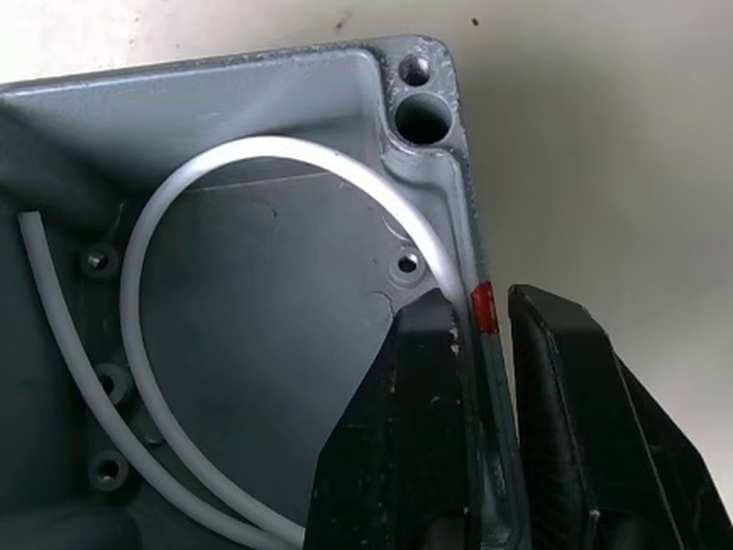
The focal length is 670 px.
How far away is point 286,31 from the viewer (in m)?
0.142

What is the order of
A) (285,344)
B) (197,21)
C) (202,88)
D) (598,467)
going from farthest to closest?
(197,21) → (285,344) → (202,88) → (598,467)

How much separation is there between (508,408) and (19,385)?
69 mm

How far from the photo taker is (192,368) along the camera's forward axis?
0.115 metres

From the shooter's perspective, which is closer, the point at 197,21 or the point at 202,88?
the point at 202,88

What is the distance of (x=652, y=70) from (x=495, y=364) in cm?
8.5

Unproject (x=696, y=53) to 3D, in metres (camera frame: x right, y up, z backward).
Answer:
(0.070, 0.047, -0.135)

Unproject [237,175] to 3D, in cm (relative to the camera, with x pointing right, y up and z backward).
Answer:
(-2.2, 1.7, -11.6)

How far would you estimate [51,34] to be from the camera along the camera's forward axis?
0.480ft

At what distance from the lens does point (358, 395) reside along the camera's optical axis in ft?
0.249

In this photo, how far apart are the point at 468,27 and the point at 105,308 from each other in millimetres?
90

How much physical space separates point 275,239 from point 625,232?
0.065 meters

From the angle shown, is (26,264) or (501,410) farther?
(26,264)

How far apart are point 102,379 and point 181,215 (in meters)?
0.030

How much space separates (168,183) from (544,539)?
7.7cm

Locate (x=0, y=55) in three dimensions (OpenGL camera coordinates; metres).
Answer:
(-0.078, 0.047, -0.146)

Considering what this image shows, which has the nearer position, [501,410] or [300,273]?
[501,410]

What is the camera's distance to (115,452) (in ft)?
0.359

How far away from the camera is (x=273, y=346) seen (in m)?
0.115

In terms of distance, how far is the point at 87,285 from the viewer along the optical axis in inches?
4.56

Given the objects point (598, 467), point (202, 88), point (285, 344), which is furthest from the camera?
point (285, 344)

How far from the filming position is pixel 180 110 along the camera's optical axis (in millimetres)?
96

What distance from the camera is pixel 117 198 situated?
118 mm
